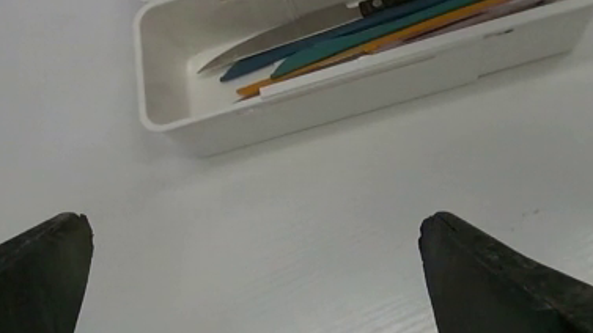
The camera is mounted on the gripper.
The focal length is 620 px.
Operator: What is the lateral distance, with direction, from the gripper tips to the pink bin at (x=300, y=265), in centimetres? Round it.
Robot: not in the image
